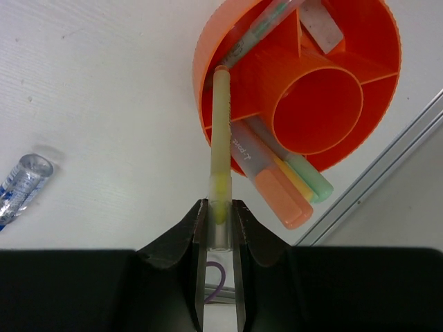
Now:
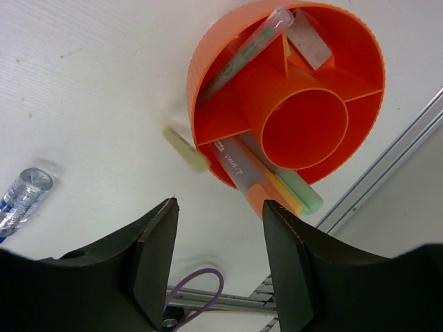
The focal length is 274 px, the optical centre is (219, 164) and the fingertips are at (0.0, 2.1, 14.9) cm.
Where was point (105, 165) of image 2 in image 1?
[107, 152]
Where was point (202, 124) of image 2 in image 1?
[209, 108]
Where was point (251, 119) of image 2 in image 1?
[261, 101]
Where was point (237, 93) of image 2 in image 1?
[245, 76]
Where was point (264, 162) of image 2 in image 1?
[272, 148]
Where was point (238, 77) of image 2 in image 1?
[247, 60]
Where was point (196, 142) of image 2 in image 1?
[203, 125]
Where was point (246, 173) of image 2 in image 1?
[254, 158]
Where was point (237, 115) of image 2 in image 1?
[245, 98]
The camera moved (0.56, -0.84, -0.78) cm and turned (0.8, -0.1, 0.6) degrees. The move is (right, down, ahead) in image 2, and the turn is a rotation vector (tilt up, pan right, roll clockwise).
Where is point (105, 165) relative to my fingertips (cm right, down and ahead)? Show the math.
Match in image 1: (107, 152)
Lens distortion: small
Corrected for the turn = (107, 152) rotated by (-0.8, 0.1, -0.6) degrees = (108, 157)
Shift in y = 157 − 165 = -8 px, too small to triangulate
Estimated depth ≈ 30.1 cm
Right of the camera = (x − centre x) × depth / focal length = (105 − 219) × 30.1 / 274 = -12.5 cm
Down from the camera = (y − centre y) × depth / focal length = (165 − 164) × 30.1 / 274 = 0.1 cm
From the fingertips = (right, down, depth) − fingertips = (-12.5, 0.1, 30.1) − (0.0, 2.1, 14.9) = (-12.5, -2.0, 15.2) cm
Would the fingertips close on that exact spot? no
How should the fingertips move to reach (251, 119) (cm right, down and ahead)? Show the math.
Match in image 1: (261, 101)
Lens distortion: small
Corrected for the turn = (261, 101) rotated by (-0.8, 0.1, -0.6) degrees = (261, 105)
Shift in y = 105 − 119 = -14 px
Pixels from centre = 105 − 164 = -59 px
Depth = (focal length × move down − pixels from centre × move ahead) / shift = (274 × (-0.84) − (-59) × (-0.78)) / (-14) = (-230.16 − 46.02) / (-14) = -276.18 / (-14) = 19.7 cm
Right of the camera = (x − centre x) × depth / focal length = (251 − 219) × 19.7 / 274 = 2.3 cm
Down from the camera = (y − centre y) × depth / focal length = (119 − 164) × 19.7 / 274 = -3.2 cm
From the fingertips = (right, down, depth) − fingertips = (2.3, -3.2, 19.7) − (0.0, 2.1, 14.9) = (2.3, -5.3, 4.8) cm
Would the fingertips close on that exact spot? no
